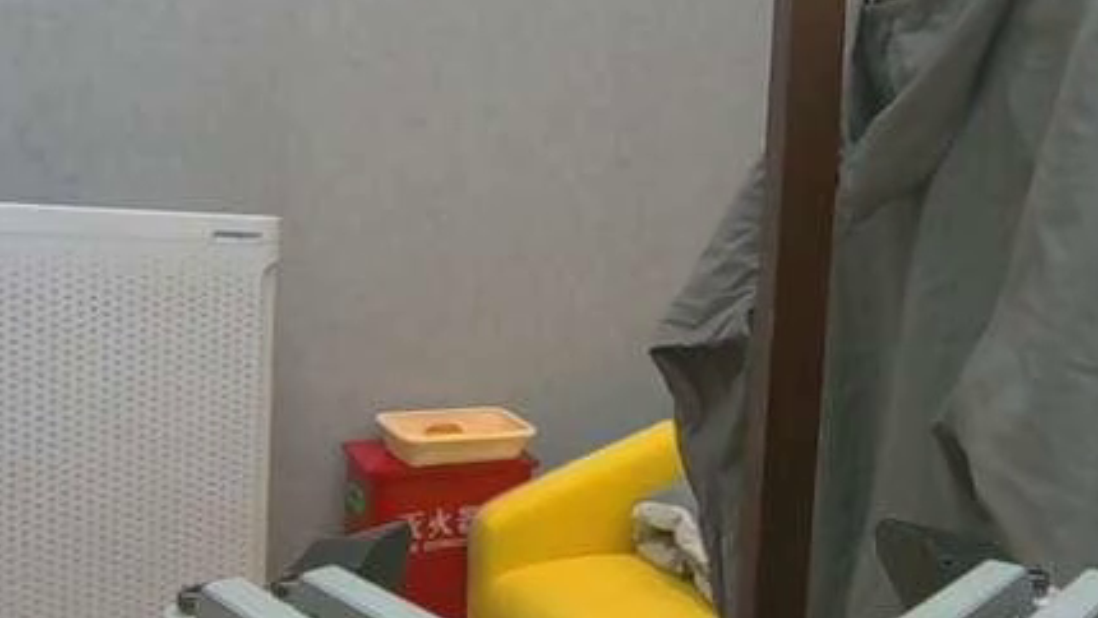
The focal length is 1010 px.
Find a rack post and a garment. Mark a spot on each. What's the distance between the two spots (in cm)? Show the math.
Rack post: at (769, 557), depth ~ 57.5 cm
Garment: at (1007, 386), depth ~ 46.5 cm
Difference in the image plane ~ 14.0 cm
Depth difference = 57.5 - 46.5 = 11.0 cm
Distance = sqrt(difference in the image plane**2 + depth difference**2) = sqrt(14.0**2 + 11.0**2) = 17.8 cm
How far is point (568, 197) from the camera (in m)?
2.259
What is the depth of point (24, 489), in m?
1.457
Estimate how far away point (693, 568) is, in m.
1.787
